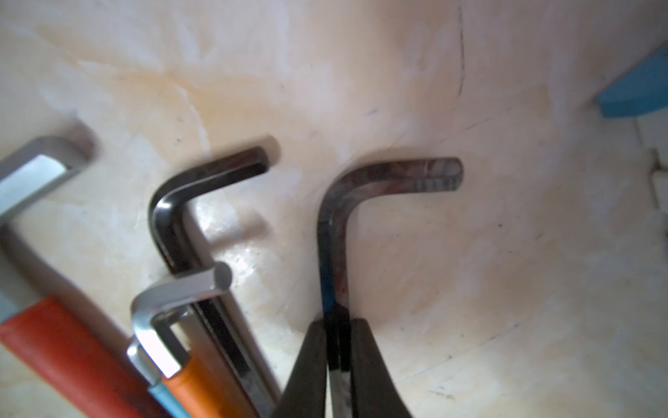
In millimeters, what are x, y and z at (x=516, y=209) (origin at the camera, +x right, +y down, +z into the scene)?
(70, 1, 90)

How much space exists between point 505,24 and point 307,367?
115 mm

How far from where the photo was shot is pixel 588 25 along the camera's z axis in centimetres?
7.5

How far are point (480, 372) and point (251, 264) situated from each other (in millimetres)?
115

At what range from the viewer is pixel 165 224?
76mm

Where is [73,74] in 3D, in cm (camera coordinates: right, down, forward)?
(-7.3, -3.4, 6.5)

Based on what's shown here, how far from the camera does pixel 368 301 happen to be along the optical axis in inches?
3.71

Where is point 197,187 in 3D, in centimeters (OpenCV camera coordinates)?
(-4.4, -0.6, 7.4)

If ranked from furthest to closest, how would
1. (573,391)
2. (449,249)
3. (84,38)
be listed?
(573,391)
(449,249)
(84,38)

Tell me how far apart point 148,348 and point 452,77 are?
0.131 meters

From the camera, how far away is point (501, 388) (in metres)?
0.115

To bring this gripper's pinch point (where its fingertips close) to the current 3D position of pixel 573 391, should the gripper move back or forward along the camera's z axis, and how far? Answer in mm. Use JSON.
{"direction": "forward", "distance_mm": 25}

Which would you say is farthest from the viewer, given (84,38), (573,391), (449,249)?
(573,391)

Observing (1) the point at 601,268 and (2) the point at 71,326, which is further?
(1) the point at 601,268

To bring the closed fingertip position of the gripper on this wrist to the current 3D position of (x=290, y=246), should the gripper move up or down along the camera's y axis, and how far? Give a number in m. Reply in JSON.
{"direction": "up", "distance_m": 0.037}

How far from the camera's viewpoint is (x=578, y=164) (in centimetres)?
8.8

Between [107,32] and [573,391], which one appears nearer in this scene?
[107,32]

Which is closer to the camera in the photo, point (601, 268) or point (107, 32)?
point (107, 32)

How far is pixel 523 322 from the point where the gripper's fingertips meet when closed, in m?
0.085

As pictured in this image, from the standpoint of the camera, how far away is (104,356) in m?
0.086

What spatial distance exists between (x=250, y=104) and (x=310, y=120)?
19mm

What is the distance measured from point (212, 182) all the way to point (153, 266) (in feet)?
0.122

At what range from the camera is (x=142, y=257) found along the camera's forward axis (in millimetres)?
80

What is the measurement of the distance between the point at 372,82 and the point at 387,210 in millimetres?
40

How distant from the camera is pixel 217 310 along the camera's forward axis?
0.086 m

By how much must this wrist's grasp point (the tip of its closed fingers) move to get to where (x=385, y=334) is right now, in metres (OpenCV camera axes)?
(0.021, 0.000, 0.004)

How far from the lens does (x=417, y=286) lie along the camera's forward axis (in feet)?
0.310
